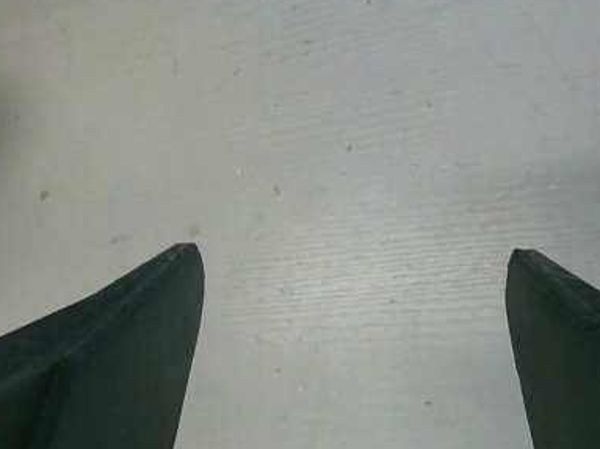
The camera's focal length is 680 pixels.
Is distance camera to pixel <14, 25> smaller than 90 cm? Format: JSON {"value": true}
Is distance camera to pixel <107, 33> smaller than 16 cm? Format: JSON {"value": false}
Is distance camera to pixel <22, 274> smaller than 50 cm? Format: JSON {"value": true}
Is distance camera to pixel <287, 260> smaller than 20 cm? Format: JSON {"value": false}
